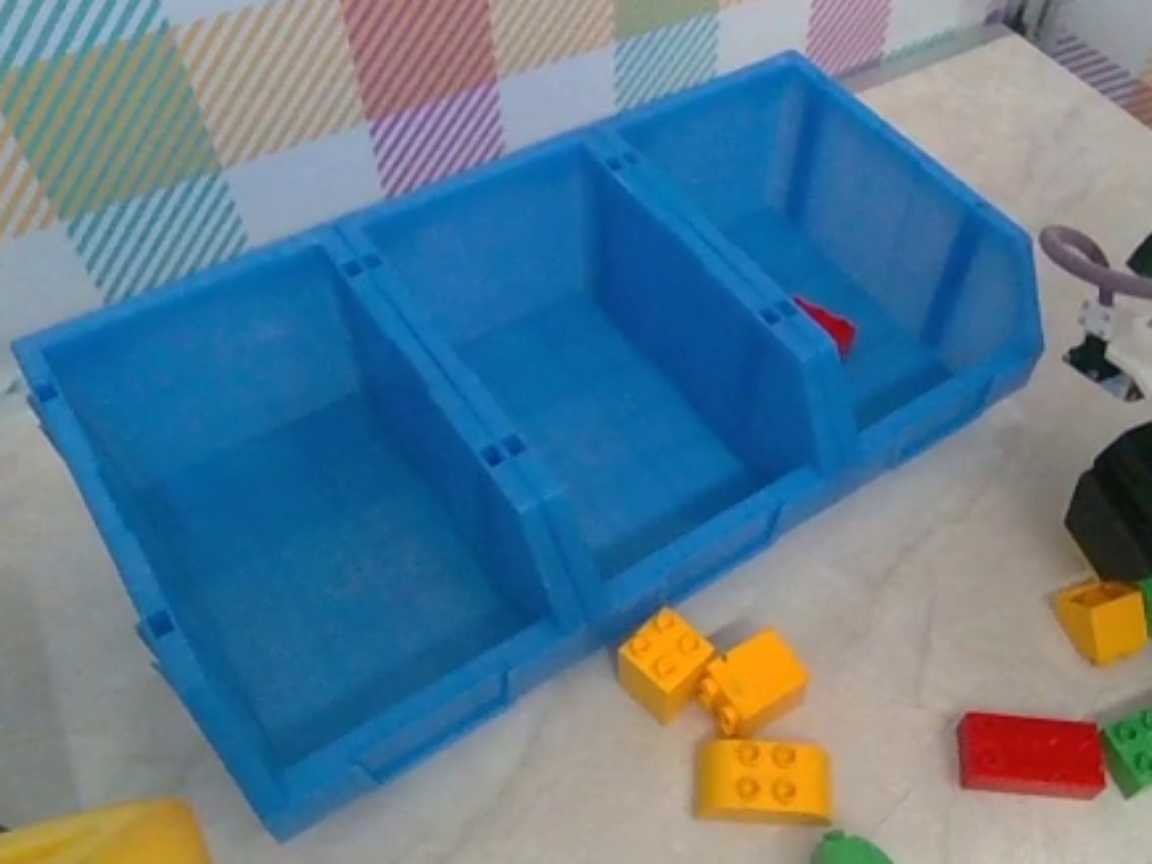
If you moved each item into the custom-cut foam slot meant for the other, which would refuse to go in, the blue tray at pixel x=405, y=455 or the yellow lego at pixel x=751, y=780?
the blue tray

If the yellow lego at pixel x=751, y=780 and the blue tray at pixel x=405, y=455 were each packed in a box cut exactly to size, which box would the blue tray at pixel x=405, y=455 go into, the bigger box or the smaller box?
the bigger box

